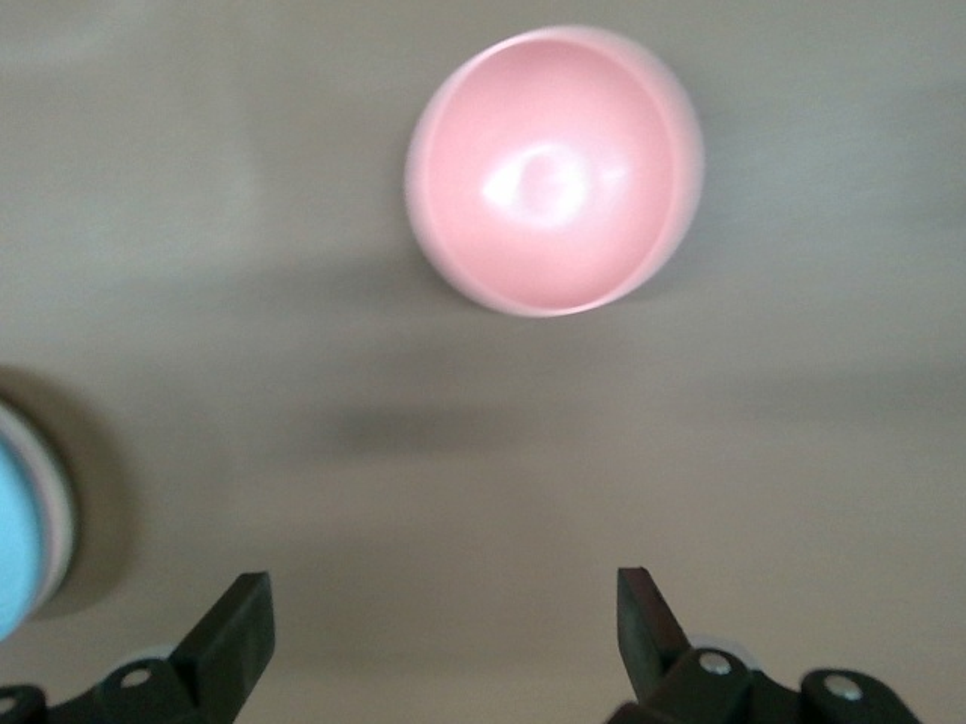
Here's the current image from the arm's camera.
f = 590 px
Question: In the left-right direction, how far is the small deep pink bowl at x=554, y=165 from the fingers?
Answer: Right by 2.0 in

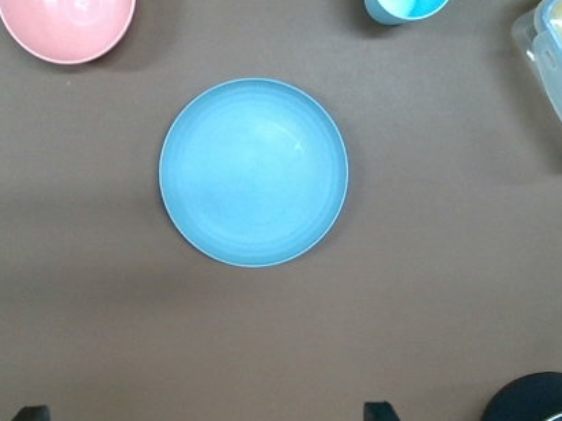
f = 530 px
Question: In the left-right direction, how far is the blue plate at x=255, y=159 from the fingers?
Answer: Right by 1.1 in

